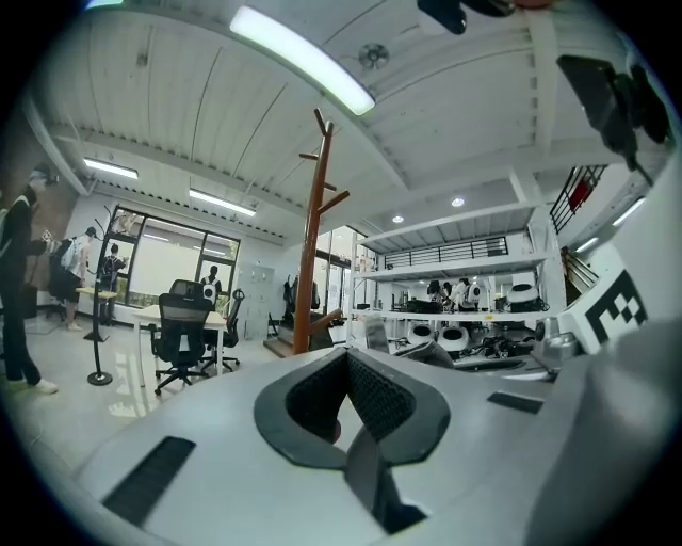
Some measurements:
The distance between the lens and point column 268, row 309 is 3.81 meters.
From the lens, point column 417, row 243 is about 1.86 meters away.
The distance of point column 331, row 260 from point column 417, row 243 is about 4.12 meters.
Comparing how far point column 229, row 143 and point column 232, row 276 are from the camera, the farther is point column 232, row 276.
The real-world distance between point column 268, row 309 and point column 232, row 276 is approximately 1.30 meters.
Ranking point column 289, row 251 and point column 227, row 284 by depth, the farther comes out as point column 289, row 251.
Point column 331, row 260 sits 5.75 meters from the camera.
